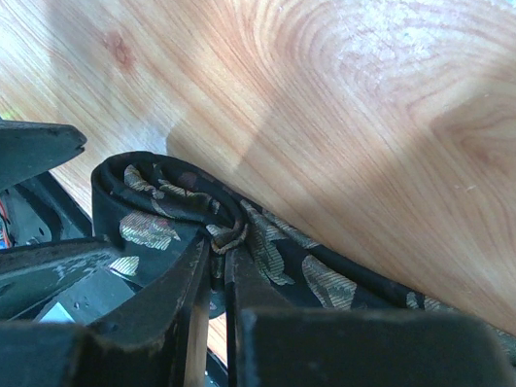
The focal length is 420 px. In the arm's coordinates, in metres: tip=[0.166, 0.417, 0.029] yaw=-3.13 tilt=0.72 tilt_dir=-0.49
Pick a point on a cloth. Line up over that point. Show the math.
Cloth: at (163, 203)
Where the gripper would land: (245, 227)
Error right in the picture ~ -0.017 m
Error up in the picture ~ 0.017 m
Picture right, in the arm's axes = (cos(yaw), sin(yaw)) = (cos(-3.13), sin(-3.13)) = (-1.000, -0.012)
Picture up, in the arm's axes = (-sin(yaw), cos(yaw)) = (0.012, -1.000)
Move = error right * picture right + error up * picture up = -0.017 * (-1.000, -0.012) + 0.017 * (0.012, -1.000) = (0.017, -0.017) m
Target = tip + move = (0.166, 0.417) + (0.017, -0.017) = (0.183, 0.400) m
Length of the move = sqrt(0.017**2 + (-0.017)**2) = 0.024 m
Lined up already (within 0.02 m)? 0.024 >= 0.02, so no
